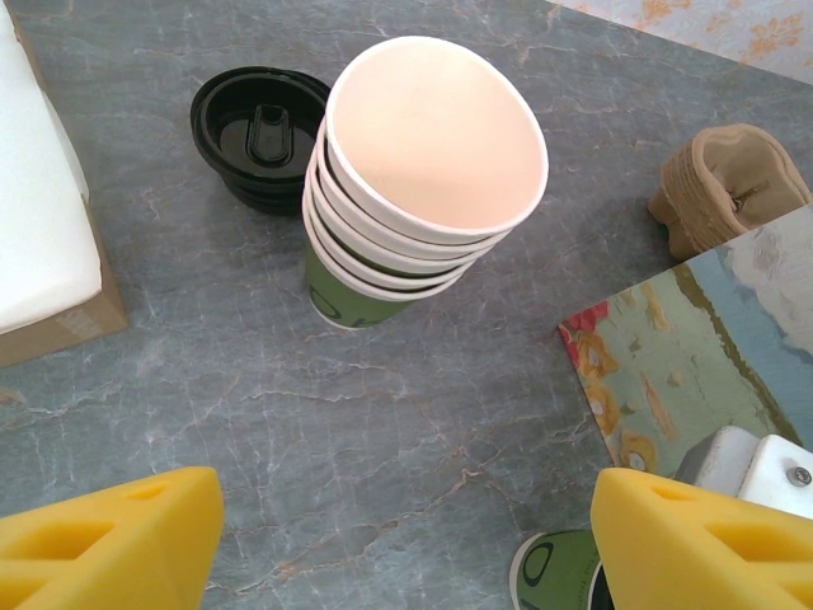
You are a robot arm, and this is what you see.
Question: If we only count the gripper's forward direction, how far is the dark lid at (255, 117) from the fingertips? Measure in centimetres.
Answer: 25.8

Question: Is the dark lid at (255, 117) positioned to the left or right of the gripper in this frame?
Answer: left

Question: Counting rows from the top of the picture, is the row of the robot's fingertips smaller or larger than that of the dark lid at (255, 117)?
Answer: larger

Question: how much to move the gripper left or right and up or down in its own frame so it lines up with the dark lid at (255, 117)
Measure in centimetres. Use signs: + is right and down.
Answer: [-9.5, -4.3]

